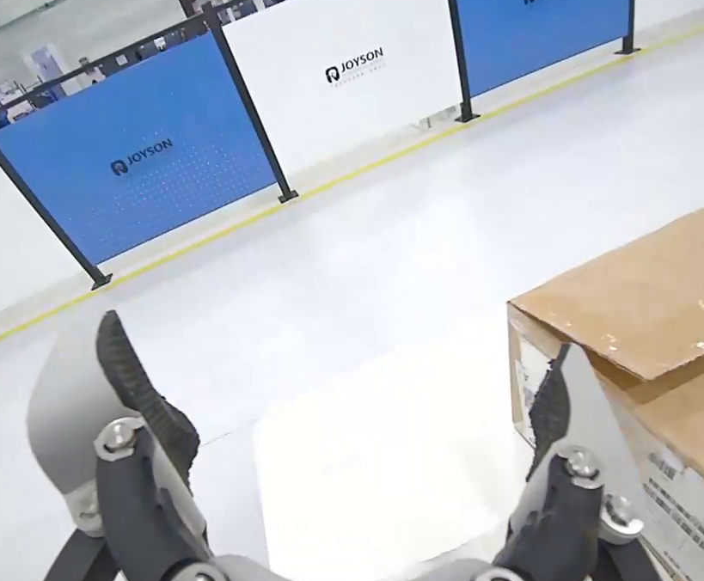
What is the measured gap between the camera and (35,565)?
1168mm

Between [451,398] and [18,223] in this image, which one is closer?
[451,398]

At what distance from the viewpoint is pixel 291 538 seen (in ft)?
1.21

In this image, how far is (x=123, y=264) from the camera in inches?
110.88

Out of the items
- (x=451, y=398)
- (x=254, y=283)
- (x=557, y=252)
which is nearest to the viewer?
(x=451, y=398)

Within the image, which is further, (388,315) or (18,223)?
(18,223)

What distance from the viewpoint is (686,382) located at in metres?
0.23

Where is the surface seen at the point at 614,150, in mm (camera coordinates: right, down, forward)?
(1291, -689, 2060)

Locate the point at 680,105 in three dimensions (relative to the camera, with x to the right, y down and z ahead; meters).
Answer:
(1.770, -1.004, 2.227)

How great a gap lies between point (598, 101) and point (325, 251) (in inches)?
77.09

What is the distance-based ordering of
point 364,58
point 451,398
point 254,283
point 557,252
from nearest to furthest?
point 451,398 < point 557,252 < point 254,283 < point 364,58

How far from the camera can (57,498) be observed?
1.37 meters

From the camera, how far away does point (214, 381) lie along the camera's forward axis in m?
1.63

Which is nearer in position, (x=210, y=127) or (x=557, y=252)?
(x=557, y=252)

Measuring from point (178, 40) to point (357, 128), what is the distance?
1.20 meters

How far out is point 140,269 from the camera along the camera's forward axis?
277.6 centimetres

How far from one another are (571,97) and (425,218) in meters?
1.55

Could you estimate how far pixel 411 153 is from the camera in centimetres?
286.2

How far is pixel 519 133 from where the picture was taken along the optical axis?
8.437ft

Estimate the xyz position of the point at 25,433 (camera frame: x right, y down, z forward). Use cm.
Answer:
(-147.4, 63.7, 171.8)

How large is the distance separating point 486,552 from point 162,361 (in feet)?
6.02

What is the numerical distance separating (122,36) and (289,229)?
14.206 ft

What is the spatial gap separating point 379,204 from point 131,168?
61.48 inches
